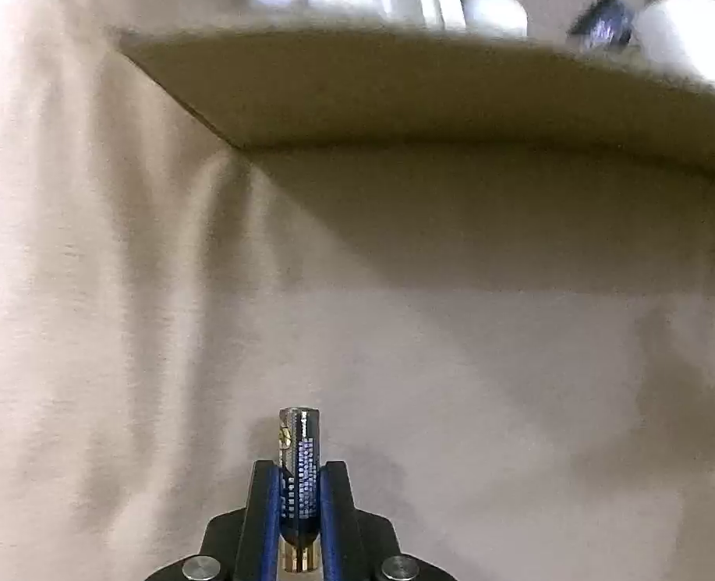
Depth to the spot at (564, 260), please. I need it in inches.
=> 5.9 inches.
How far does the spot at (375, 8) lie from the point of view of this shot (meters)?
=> 0.125 meters.
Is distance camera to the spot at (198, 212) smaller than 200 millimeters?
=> Yes.
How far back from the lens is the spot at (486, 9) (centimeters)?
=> 14.0 centimeters.
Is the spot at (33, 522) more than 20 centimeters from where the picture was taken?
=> No.
